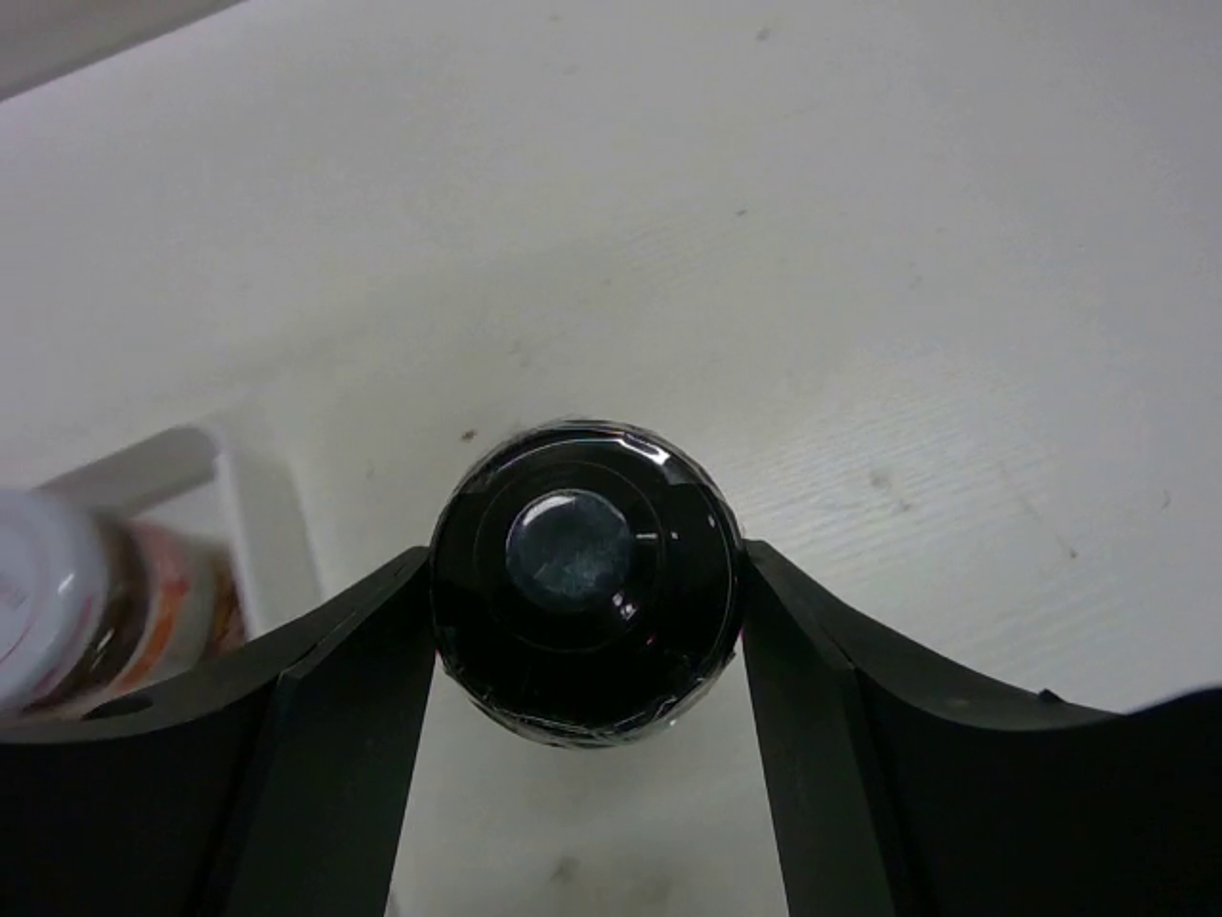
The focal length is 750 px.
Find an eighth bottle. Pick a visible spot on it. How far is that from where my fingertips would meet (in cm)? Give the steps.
Where the fingertips would meet: at (589, 562), depth ≈ 14.9 cm
Eighth bottle: at (583, 602), depth ≈ 12.1 cm
Ahead = object depth − fingertip depth = 12.1 − 14.9 = -2.8 cm
Right of the fingertips ≈ 0.0 cm
Down from the fingertips ≈ 0.3 cm
Distance = √(ahead² + right² + down²) = √((-2.8)² + 0.0² + 0.3²) = 2.8 cm
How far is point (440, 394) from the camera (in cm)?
30.1
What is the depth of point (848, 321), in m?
0.287
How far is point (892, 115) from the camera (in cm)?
30.9
